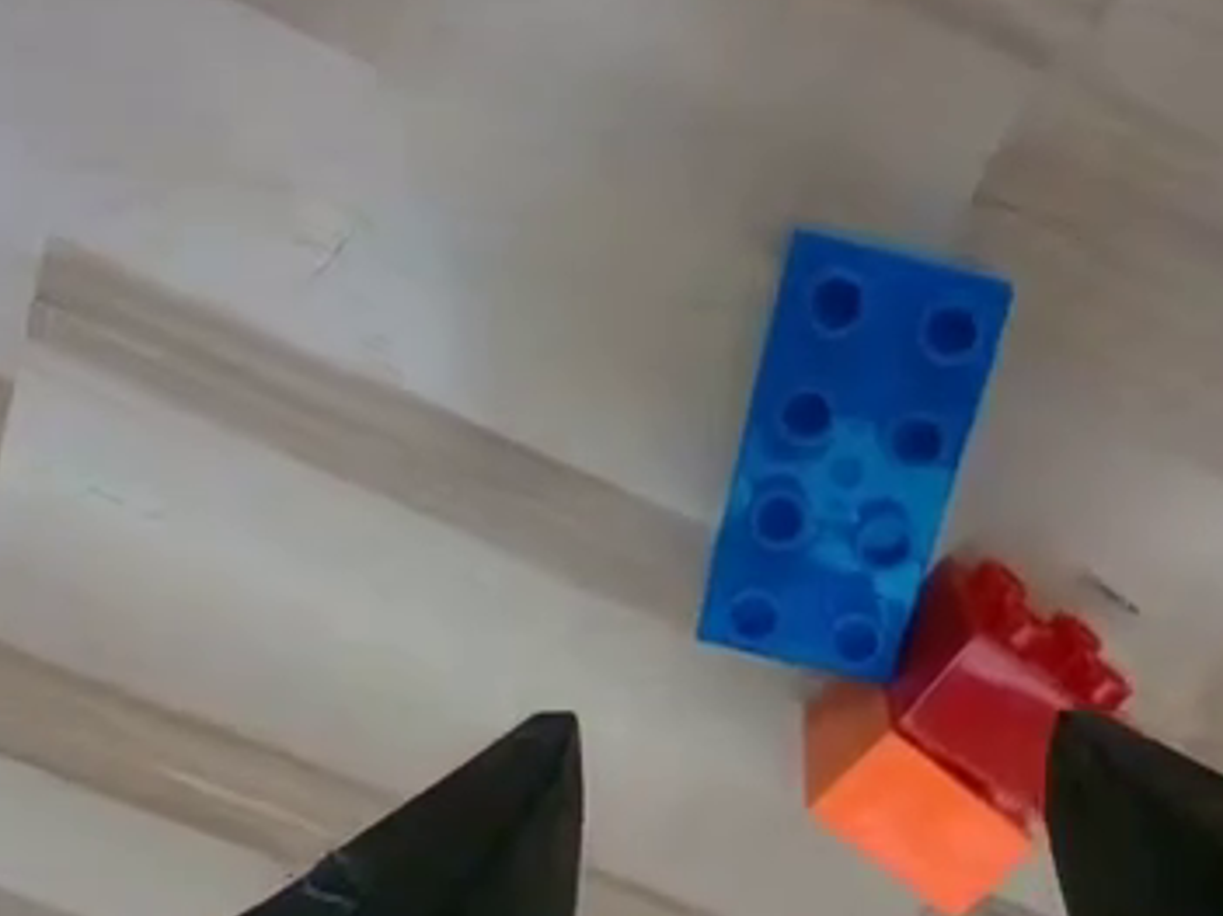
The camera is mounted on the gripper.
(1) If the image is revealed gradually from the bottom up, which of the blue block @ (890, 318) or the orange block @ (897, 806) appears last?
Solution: the blue block
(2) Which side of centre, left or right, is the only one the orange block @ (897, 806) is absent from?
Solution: left
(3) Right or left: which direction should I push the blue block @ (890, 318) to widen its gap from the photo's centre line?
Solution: right
